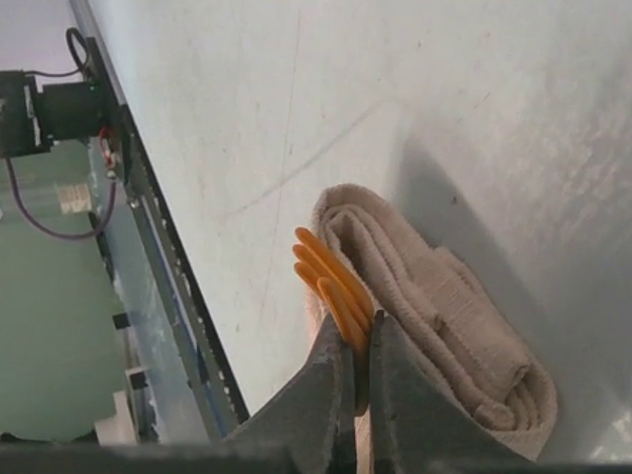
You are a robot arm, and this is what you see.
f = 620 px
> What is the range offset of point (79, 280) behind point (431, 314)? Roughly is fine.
1.58 metres
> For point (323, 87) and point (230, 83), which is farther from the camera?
point (230, 83)
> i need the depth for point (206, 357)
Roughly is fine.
0.51 metres
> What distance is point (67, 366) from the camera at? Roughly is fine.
1.79 metres
